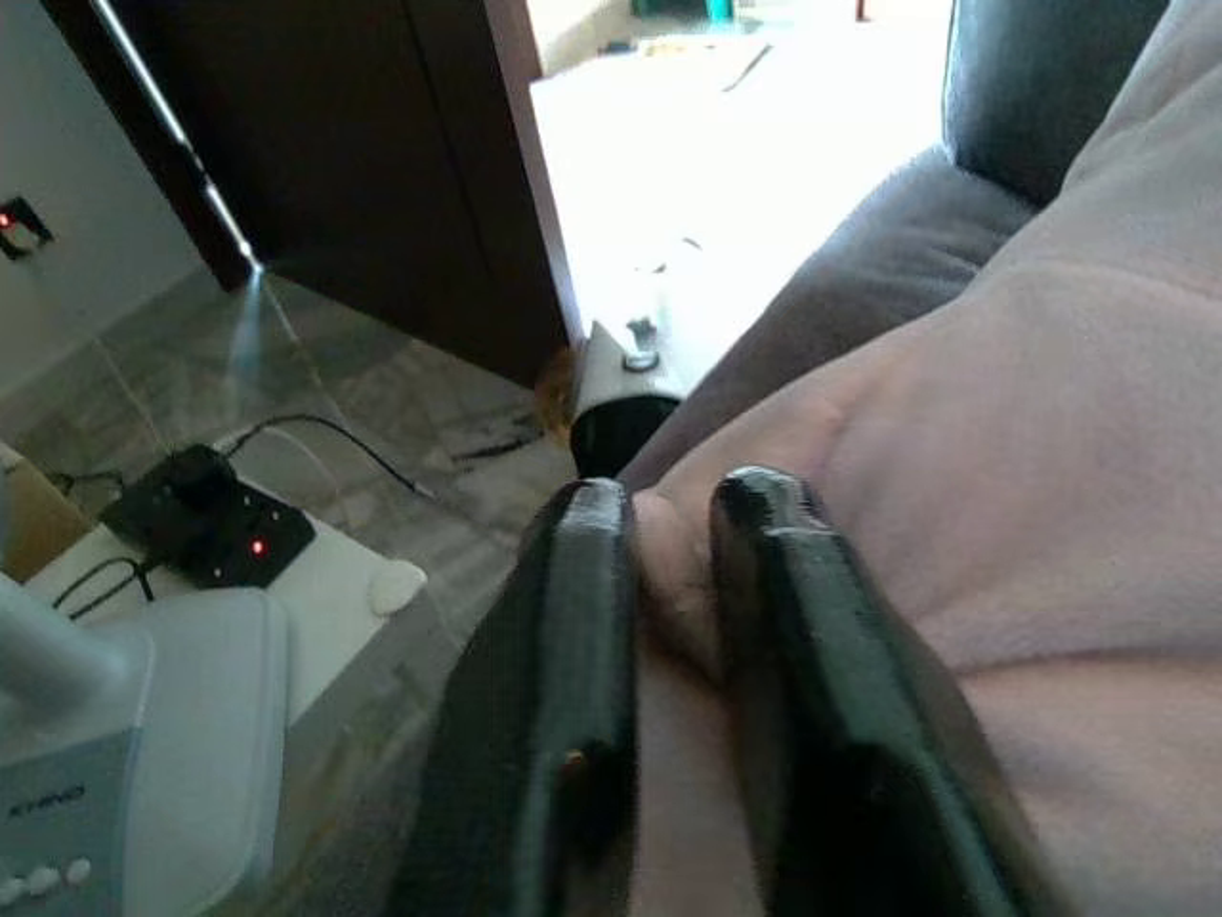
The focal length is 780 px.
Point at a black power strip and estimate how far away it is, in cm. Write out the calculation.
Location: (163, 507)
Endpoints: (176, 570), (239, 481)
Apparent span = sqrt((239 - 176)^2 + (570 - 481)^2) = 109 px
Actual span: about 9.4 cm
Distance from the camera = focal length * actual span / apparent span = 780 * 9.4 / 109 = 67.3 cm
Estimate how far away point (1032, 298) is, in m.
0.109
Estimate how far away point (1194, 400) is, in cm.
8.3
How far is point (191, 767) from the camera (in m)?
0.493
